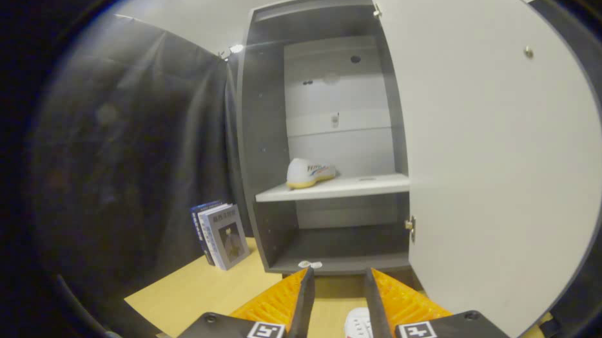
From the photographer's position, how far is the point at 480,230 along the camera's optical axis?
145 millimetres

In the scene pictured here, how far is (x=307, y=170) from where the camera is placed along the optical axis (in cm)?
47.9

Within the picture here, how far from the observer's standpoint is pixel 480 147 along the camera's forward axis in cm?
14.6

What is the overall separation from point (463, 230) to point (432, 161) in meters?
0.13

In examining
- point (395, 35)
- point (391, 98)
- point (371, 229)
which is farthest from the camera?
point (371, 229)

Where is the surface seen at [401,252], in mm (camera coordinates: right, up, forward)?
(240, -236, 439)

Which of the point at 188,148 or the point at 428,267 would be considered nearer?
the point at 428,267

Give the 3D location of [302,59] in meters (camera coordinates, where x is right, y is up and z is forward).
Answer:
(-0.018, 0.469, 0.694)

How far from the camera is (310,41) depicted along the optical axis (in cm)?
68.4

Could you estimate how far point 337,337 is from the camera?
1.009ft

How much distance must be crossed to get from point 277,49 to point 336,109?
1.124ft

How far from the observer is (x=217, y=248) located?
0.67 metres

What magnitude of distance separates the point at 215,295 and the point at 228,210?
350 mm

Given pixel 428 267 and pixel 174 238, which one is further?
pixel 174 238

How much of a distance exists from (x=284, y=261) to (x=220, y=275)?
33.9 cm

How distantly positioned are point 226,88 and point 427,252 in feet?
4.09

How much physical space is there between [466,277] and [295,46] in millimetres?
912

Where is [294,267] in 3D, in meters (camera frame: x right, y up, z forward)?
(-0.024, -0.263, 0.449)

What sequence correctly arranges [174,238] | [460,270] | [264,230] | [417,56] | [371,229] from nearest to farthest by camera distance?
[460,270] → [417,56] → [264,230] → [371,229] → [174,238]

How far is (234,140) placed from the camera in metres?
1.04

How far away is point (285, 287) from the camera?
0.11m

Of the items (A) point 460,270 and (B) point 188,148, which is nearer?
(A) point 460,270

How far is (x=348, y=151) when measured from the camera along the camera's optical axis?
66.7 cm
